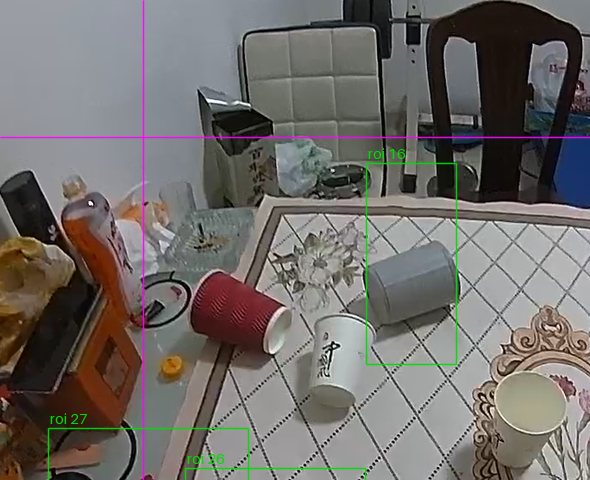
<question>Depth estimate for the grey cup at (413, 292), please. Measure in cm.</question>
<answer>63.0 centimeters</answer>
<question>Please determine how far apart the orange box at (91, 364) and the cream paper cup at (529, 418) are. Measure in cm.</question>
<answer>47.2 centimeters</answer>
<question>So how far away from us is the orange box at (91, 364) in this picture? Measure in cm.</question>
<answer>56.5 centimeters</answer>
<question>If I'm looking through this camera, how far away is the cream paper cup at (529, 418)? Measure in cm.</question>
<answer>44.3 centimeters</answer>
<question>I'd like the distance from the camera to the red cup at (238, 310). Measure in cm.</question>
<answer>63.6 centimeters</answer>
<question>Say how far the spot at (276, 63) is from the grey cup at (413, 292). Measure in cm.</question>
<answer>110.0 centimeters</answer>
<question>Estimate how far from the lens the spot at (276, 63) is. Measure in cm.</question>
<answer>153.2 centimeters</answer>
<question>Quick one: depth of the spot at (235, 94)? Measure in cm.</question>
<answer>154.4 centimeters</answer>
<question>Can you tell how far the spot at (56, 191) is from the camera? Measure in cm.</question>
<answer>77.8 centimeters</answer>
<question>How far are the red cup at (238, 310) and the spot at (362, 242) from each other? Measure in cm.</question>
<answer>25.8 centimeters</answer>
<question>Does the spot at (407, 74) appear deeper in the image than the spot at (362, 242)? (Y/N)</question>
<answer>Y</answer>
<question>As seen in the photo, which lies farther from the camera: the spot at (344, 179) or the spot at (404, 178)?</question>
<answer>The spot at (404, 178)</answer>
